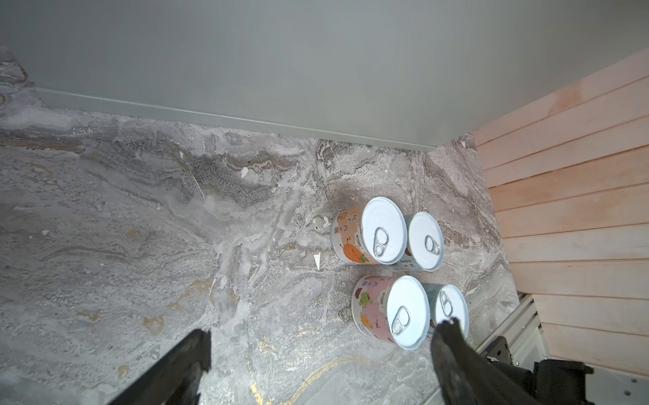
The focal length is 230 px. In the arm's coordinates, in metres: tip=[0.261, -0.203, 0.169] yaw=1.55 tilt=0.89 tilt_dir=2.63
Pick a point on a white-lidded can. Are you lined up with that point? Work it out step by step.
White-lidded can: at (368, 226)
Where the gripper would land, going straight down: (233, 306)
Error right in the image ≈ 0.127 m
Error up in the image ≈ 0.077 m
Image right, in the arm's axes = (cos(yaw), sin(yaw)) = (cos(1.55), sin(1.55)) = (0.021, 1.000)
Image up, in the arm's axes = (-sin(yaw), cos(yaw)) = (-1.000, 0.021)
Move = error right × image right + error up × image up = 0.127 × (0.021, 1.000) + 0.077 × (-1.000, 0.021) = (-0.074, 0.129) m
New position = tip + move = (0.261, -0.203) + (-0.074, 0.129) = (0.187, -0.074) m
Distance to move = √((-0.074)² + 0.129²) = 0.149 m
Lined up (within 0.02 m)? 0.149 ≥ 0.02, so no
